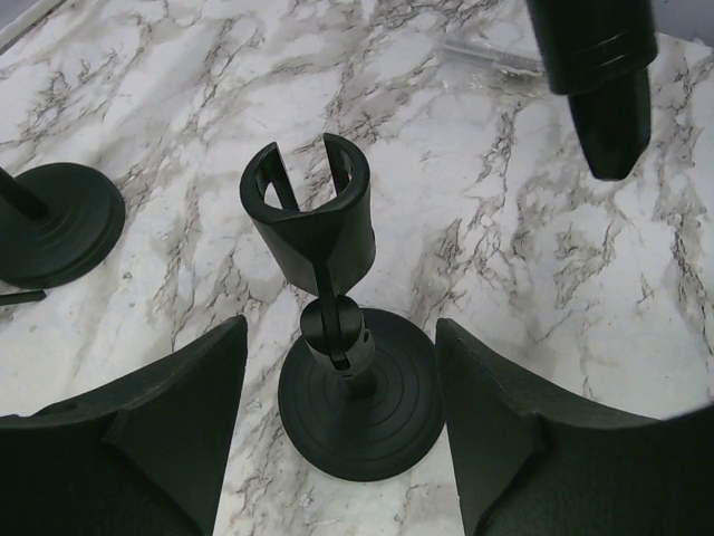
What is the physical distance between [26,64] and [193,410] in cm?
52.0

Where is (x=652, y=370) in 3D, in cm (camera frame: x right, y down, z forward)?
(20.1, 6.7, 29.8)

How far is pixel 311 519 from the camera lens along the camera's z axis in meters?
0.266

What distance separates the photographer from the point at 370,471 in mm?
266

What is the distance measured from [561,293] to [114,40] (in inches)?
19.70

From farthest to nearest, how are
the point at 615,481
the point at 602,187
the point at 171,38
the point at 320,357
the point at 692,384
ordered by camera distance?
the point at 171,38, the point at 602,187, the point at 692,384, the point at 320,357, the point at 615,481

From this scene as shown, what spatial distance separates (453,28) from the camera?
1.468 feet

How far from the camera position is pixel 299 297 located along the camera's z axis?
0.327m

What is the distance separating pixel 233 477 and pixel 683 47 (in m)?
0.555

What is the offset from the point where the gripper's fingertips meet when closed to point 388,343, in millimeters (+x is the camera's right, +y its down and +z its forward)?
(26, 28, 146)

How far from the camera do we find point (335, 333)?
0.461 ft

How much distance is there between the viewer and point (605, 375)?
297 millimetres

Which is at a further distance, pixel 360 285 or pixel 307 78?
pixel 307 78

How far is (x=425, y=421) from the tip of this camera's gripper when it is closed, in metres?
0.155

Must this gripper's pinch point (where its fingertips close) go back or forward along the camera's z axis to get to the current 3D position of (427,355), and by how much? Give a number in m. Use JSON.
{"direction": "forward", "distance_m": 0.143}

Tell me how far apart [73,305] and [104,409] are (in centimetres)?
30.9

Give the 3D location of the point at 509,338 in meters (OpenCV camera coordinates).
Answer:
(0.106, 0.046, 0.310)

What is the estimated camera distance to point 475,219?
1.154 feet

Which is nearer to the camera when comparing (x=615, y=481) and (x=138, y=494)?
(x=615, y=481)

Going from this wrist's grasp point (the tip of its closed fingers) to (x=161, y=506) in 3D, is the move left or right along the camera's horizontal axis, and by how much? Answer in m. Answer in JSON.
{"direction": "left", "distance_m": 0.032}

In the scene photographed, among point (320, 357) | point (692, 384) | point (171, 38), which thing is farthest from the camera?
point (171, 38)

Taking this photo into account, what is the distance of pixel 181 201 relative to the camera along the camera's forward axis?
36.6 centimetres

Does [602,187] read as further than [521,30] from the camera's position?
No

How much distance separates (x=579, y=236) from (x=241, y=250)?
0.876 feet

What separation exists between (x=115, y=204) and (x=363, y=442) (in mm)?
272

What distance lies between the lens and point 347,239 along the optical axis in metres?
0.136

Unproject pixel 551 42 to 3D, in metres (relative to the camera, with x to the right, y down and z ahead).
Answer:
(0.059, -0.071, 0.134)
